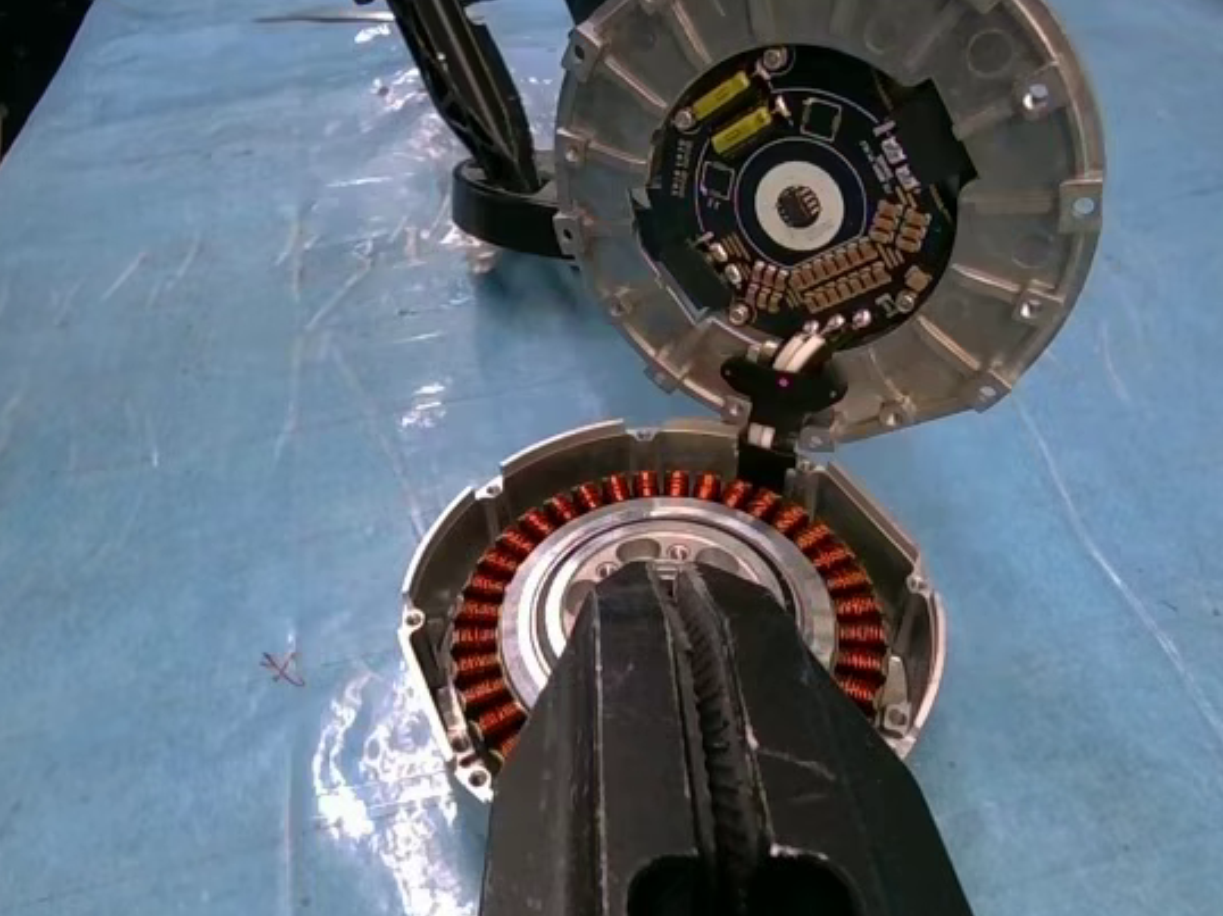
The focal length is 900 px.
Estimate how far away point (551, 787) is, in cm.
6.6
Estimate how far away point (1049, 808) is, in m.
0.16
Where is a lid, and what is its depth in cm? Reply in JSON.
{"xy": [819, 155], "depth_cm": 14.5}
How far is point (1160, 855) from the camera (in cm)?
15.3
